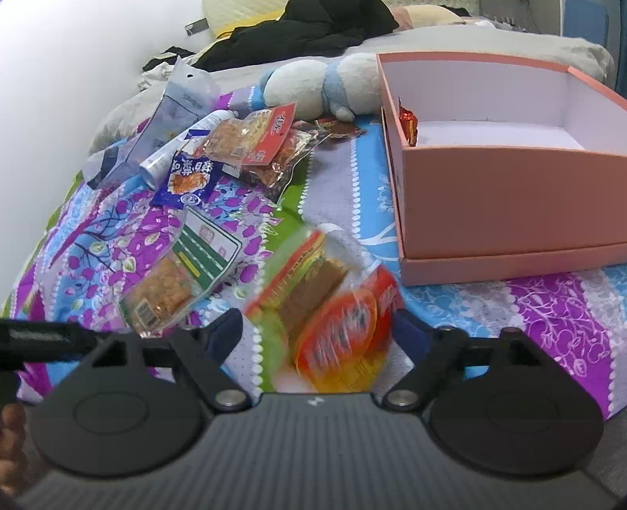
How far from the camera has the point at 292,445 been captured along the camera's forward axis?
0.045m

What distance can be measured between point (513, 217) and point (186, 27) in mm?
2332

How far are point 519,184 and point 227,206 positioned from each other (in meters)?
0.327

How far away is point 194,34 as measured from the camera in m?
1.534

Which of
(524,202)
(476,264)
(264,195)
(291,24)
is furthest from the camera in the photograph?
(291,24)

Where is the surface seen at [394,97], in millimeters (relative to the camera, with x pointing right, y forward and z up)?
(123, 385, 237)

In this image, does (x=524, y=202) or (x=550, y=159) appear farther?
(x=524, y=202)

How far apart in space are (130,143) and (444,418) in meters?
0.689

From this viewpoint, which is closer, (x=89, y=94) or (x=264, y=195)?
(x=264, y=195)

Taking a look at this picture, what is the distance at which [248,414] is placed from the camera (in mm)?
52

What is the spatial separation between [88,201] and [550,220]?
0.719 m

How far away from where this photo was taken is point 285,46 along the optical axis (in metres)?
0.659

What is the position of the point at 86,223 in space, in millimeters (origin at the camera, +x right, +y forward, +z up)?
(-378, 379, 47)

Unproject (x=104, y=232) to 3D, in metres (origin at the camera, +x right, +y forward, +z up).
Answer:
(-0.320, 0.366, 0.031)

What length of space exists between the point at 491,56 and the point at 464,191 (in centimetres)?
33.8

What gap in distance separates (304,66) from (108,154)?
0.411 metres

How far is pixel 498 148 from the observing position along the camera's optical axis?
0.422ft

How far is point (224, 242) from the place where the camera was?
0.890ft

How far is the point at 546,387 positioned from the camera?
1.89 inches

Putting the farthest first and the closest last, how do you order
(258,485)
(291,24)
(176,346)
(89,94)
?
(89,94) → (291,24) → (176,346) → (258,485)

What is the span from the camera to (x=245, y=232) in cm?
31.3

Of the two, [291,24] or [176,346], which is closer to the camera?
[176,346]

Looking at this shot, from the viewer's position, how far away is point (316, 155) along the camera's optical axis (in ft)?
1.289
